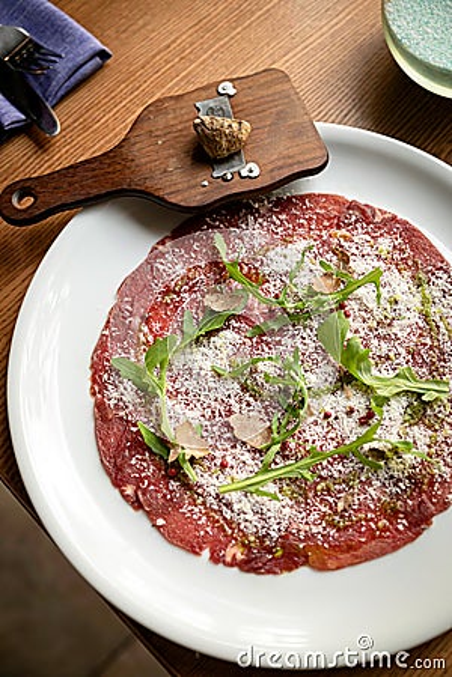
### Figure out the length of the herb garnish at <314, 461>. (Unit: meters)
approximately 0.11 meters

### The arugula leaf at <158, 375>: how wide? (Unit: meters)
approximately 0.03 meters

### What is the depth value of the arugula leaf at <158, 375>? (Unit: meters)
approximately 0.80 meters

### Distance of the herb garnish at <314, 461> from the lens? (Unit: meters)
approximately 0.76 meters

